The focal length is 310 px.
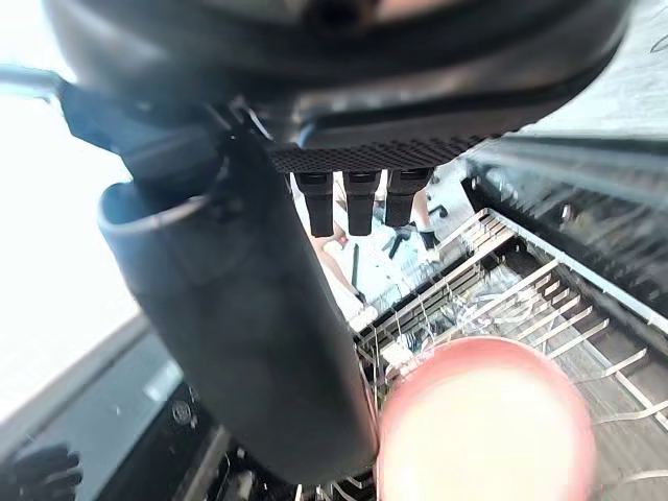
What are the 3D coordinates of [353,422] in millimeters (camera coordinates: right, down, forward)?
(4, 41, 77)

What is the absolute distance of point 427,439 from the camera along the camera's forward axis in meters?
0.292

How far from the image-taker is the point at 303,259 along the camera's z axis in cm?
6.0

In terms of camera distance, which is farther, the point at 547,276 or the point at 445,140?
the point at 547,276

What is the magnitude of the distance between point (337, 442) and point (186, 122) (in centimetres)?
7.5

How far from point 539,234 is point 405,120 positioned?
0.421 metres

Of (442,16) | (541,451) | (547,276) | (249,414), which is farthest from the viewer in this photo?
(547,276)

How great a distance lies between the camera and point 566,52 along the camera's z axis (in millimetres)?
46

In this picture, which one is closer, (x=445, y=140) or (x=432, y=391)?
(x=445, y=140)

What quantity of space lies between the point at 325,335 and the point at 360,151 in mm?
41

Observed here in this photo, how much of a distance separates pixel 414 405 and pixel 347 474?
25.3cm

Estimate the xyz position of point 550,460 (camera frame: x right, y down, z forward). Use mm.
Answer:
(174, 170, 256)

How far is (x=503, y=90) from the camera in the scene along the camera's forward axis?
51 millimetres

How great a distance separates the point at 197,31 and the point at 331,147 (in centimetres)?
3.2

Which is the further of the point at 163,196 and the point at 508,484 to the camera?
the point at 508,484

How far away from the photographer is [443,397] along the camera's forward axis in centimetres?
29.6

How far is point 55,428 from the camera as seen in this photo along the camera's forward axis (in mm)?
194

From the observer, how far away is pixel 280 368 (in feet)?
0.204

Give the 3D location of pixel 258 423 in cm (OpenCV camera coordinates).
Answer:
(-1.7, 3.6, 6.7)

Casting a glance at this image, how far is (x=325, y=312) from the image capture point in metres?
0.065

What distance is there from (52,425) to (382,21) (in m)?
0.276

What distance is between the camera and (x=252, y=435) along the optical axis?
0.069 meters

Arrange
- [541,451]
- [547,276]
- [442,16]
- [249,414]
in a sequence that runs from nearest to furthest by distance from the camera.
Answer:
[442,16], [249,414], [541,451], [547,276]
